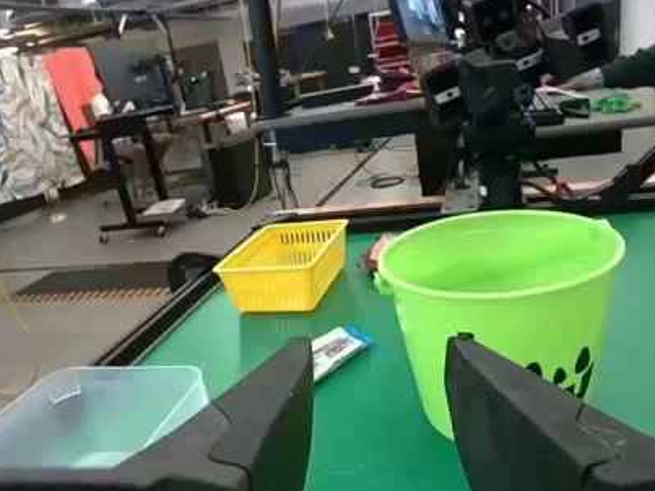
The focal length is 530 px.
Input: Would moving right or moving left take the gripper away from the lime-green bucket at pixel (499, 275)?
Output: left
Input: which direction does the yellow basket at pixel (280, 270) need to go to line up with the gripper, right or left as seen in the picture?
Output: right
